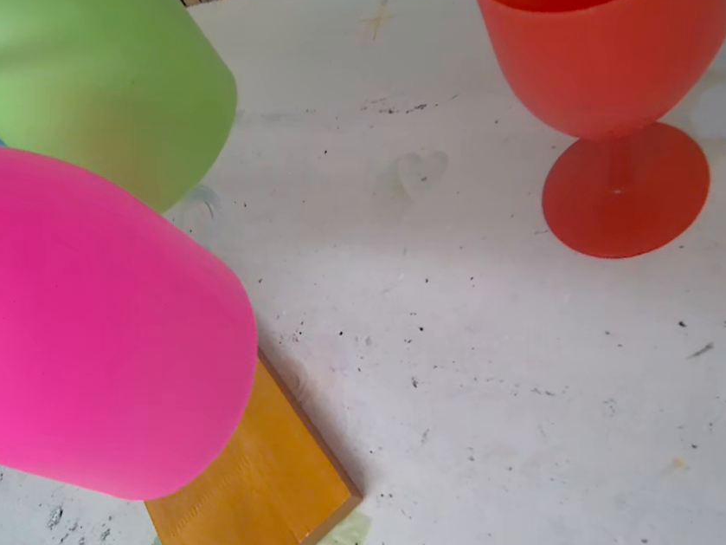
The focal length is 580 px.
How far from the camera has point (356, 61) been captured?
45.5 centimetres

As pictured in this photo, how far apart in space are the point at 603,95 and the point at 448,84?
0.197m

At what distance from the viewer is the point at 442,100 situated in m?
0.410

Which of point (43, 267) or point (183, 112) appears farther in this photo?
point (183, 112)

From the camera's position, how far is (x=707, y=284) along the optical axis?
30.8 cm

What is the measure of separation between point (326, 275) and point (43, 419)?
27.2 cm

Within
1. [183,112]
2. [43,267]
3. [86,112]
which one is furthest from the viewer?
[183,112]

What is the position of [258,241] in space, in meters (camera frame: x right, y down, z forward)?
(-0.080, -0.021, 0.427)

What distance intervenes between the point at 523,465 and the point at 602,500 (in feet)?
0.120

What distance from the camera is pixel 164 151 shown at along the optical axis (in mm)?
197

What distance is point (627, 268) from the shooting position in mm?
325

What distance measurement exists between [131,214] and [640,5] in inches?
6.13

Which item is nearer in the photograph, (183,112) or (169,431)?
(169,431)

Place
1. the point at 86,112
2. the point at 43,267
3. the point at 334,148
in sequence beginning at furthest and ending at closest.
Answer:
the point at 334,148 > the point at 86,112 > the point at 43,267

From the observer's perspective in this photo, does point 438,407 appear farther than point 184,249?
Yes

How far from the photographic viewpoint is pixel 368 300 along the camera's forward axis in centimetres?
37.3

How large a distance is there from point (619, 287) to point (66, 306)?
0.278m

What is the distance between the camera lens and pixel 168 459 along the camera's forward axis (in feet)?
0.520

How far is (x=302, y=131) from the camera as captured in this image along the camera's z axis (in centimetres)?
45.1

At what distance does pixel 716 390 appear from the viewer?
0.952ft

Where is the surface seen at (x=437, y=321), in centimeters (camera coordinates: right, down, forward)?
(4.0, 2.8, 35.1)

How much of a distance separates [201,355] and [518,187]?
0.839 ft

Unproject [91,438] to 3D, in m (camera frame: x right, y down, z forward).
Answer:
(-0.070, 0.040, 0.137)
